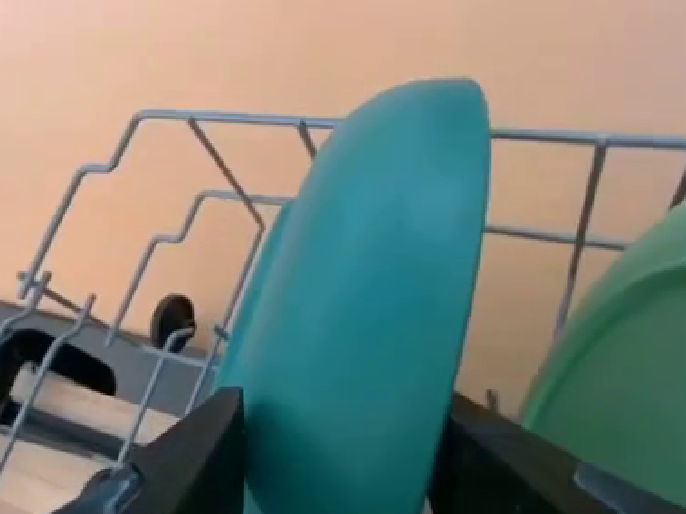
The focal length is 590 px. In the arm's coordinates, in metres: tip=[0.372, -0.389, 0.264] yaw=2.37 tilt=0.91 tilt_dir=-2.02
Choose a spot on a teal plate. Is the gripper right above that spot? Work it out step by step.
Teal plate: pixel (359, 344)
Where the gripper would land: (332, 423)
Error right in the picture: about 0.011 m
Error up in the picture: about 0.004 m
Picture right, in the arm's axes = (cos(yaw), sin(yaw)) = (cos(2.37), sin(2.37)) = (-0.717, 0.697)
Picture up, in the arm's axes = (-sin(yaw), cos(yaw)) = (-0.697, -0.717)
Move = error right * picture right + error up * picture up = 0.011 * (-0.717, 0.697) + 0.004 * (-0.697, -0.717) = (-0.011, 0.005) m
Goal = tip + move = (0.372, -0.389) + (-0.011, 0.005) = (0.361, -0.384) m
Length of the move = sqrt((-0.011)^2 + 0.005^2) = 0.012 m
Lined up (within 0.02 m)? 0.012 < 0.02, so yes
